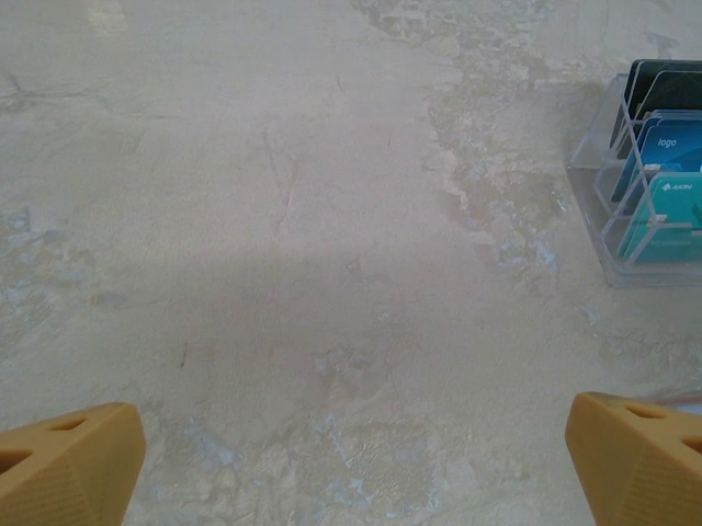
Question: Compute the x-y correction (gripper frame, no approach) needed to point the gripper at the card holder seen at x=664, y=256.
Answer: Right: 198 mm, down: 43 mm

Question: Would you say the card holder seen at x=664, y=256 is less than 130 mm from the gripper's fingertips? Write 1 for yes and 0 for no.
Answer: 0

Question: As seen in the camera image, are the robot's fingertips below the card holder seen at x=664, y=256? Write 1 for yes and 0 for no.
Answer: 1

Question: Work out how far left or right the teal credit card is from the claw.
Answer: Right: 191 mm

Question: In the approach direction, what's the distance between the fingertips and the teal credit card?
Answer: 173 mm

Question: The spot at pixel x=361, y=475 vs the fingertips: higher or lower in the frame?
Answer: Lower

